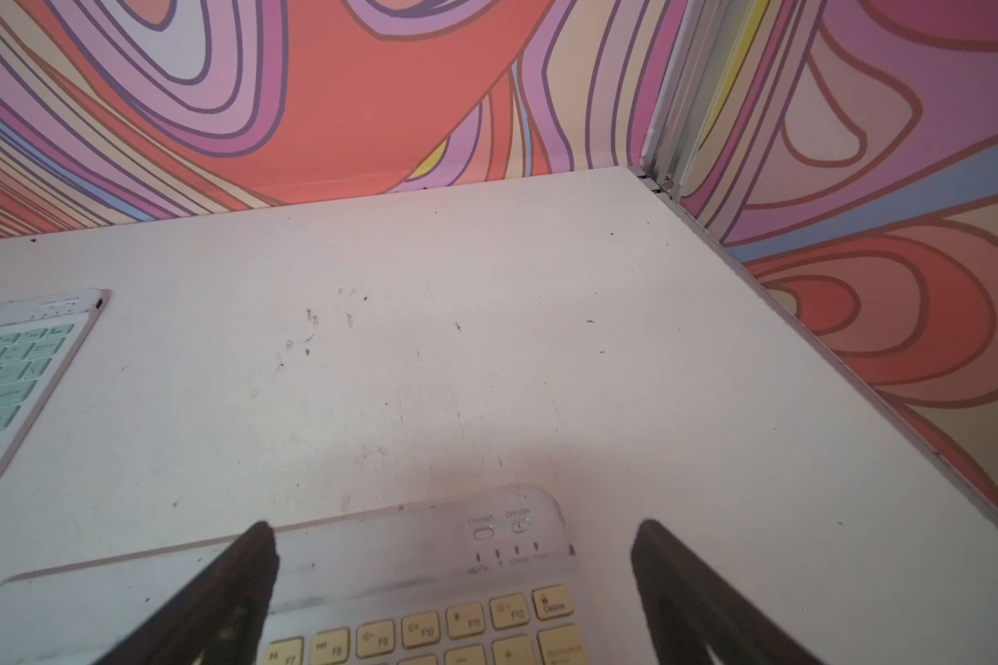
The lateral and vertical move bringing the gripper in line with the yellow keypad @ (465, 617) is 0.1 inches to the right and 2.6 inches down.
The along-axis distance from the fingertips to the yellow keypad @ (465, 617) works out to 0.7 inches.
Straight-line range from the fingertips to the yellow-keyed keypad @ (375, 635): 3.0 inches.
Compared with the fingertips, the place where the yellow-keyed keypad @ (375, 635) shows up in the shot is lower.
